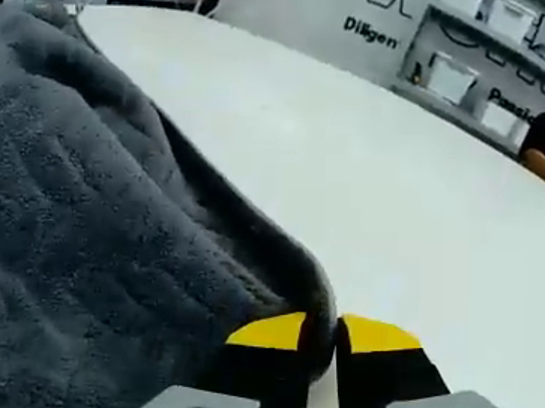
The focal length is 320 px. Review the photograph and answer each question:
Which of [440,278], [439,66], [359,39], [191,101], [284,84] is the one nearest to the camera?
[440,278]

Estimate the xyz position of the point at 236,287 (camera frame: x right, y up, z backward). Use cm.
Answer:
(-1.5, -3.4, -12.6)

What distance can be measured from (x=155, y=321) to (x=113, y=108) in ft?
0.383

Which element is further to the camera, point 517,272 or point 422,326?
point 517,272

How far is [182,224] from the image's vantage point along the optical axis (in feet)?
0.420

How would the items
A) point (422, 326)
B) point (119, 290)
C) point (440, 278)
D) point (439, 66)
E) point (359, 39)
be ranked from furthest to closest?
point (359, 39) > point (439, 66) > point (440, 278) > point (422, 326) > point (119, 290)

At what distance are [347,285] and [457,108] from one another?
6.298 ft

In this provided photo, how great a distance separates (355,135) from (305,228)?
21.6 cm

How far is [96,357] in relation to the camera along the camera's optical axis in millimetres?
87

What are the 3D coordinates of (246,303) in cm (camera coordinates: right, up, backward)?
(-1.1, -4.1, -12.5)

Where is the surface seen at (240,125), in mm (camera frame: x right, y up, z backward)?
(-29, 71, -282)

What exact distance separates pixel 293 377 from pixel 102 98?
6.52 inches

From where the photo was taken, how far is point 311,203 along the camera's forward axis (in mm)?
211

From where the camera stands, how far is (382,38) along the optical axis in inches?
84.44

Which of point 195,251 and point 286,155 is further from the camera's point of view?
point 286,155

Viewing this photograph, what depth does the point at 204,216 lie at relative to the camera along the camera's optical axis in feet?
0.539

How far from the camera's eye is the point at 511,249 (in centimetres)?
24.5

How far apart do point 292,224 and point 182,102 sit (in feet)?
0.572

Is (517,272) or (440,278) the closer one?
(440,278)

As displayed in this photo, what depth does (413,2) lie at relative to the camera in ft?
6.253

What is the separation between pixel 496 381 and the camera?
0.117 m

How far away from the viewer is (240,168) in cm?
21.9

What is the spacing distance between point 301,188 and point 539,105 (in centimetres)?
266.5
